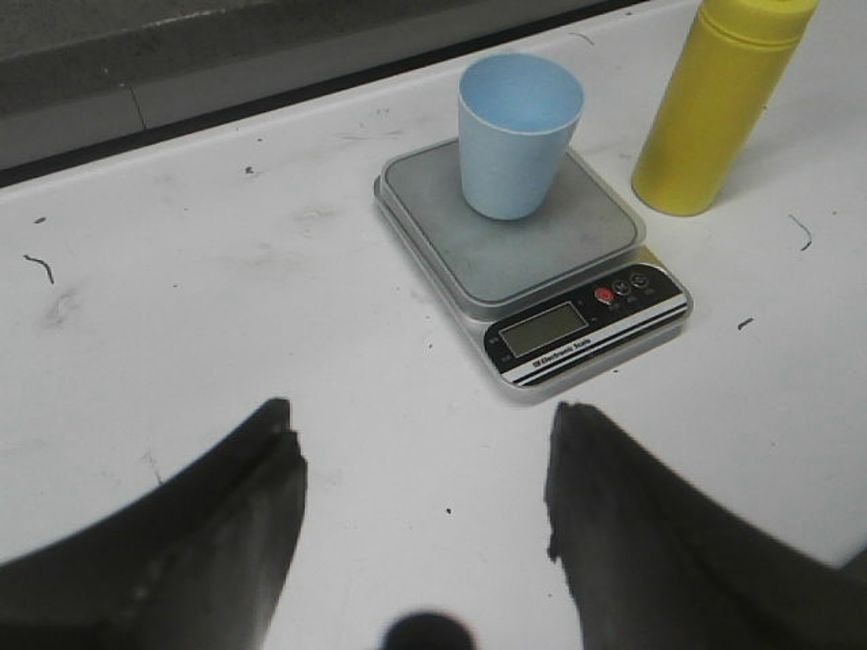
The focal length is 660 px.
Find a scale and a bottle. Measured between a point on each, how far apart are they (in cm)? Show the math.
Scale: pixel (556, 291), depth ~ 42.7 cm
Bottle: pixel (741, 41), depth ~ 39.4 cm
Gap in the image plane ~ 17.9 cm
Depth gap = 42.7 - 39.4 = 3.3 cm
Straight-line distance = sqrt(gap in the image plane**2 + depth gap**2) = sqrt(17.9**2 + 3.3**2) = 18.2 cm
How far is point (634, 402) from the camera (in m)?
0.41
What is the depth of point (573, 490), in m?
0.11
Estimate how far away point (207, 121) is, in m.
0.55
